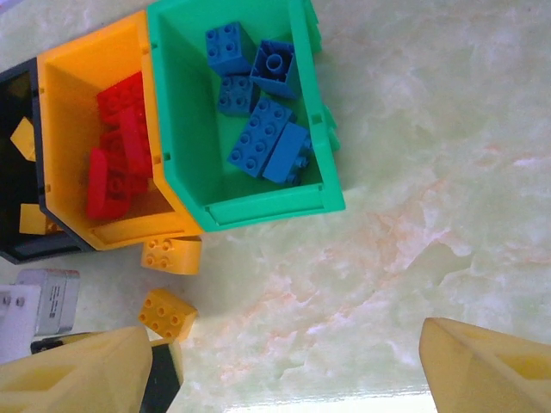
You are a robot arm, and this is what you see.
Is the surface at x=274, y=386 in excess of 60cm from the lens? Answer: no
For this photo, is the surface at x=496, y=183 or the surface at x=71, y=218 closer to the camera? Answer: the surface at x=496, y=183
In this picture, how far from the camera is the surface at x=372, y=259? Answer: ~27.1cm
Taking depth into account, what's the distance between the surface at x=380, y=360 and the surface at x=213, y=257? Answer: ~17.0cm
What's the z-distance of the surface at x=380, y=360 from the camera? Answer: ~26.5cm
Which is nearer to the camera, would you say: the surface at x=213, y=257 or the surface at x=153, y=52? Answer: the surface at x=153, y=52
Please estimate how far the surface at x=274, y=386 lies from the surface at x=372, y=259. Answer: ~14.2cm
